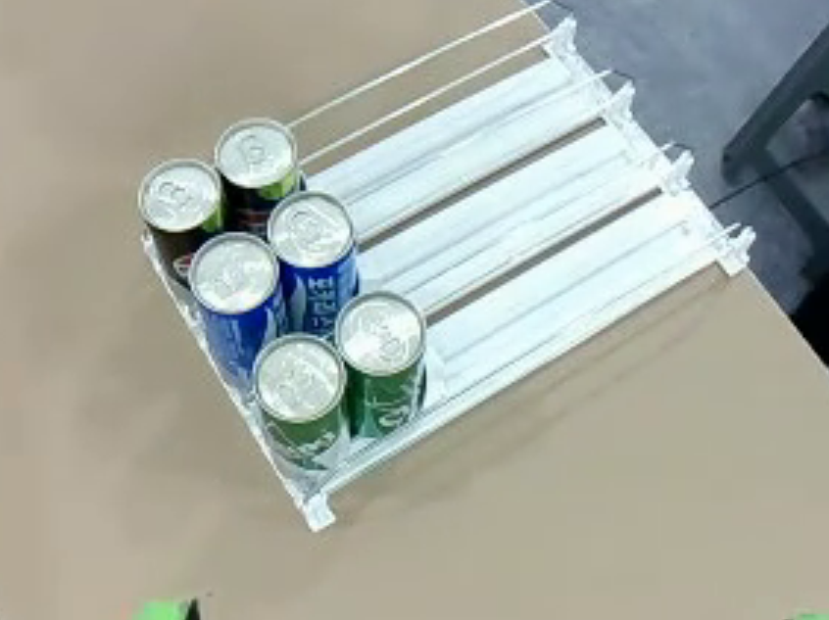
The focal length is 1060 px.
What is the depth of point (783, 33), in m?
2.02
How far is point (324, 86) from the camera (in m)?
0.82
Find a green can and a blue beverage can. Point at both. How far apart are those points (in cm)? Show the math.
Green can: at (377, 327), depth ≈ 59.2 cm
Blue beverage can: at (313, 239), depth ≈ 61.0 cm
Difference across the image ≈ 6.5 cm
Depth difference = 61.0 − 59.2 = 1.8 cm
Straight-line distance = √(difference across the image² + depth difference²) = √(6.5² + 1.8²) = 6.7 cm
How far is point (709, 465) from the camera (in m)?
0.72
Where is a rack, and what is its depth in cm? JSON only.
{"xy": [515, 210], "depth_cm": 78.3}
